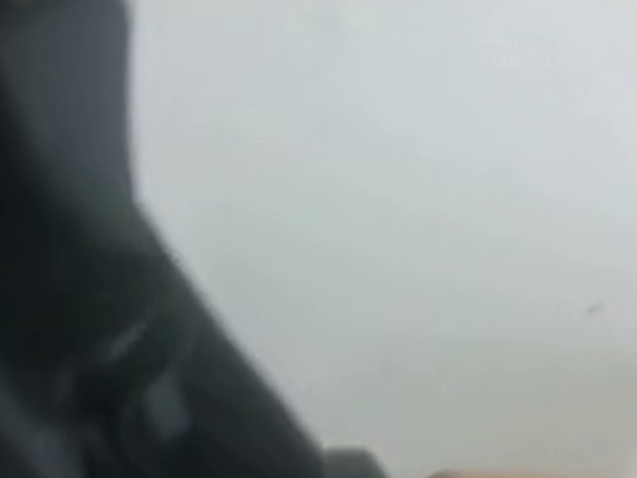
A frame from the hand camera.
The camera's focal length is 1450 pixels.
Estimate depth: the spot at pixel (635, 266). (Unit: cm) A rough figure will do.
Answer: Its depth is about 67 cm.
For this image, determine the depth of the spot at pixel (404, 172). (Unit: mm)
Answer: Approximately 644 mm.
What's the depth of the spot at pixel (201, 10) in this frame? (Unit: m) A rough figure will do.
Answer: Estimated at 0.65 m.
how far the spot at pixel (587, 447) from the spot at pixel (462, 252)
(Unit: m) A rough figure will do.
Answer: I'd say 0.10 m.
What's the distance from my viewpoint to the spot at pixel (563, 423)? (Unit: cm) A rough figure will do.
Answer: Maybe 61 cm.
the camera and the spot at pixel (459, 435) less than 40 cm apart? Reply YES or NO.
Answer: NO
